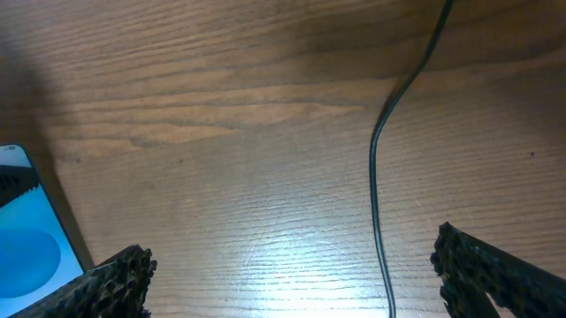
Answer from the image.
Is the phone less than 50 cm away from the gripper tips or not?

yes

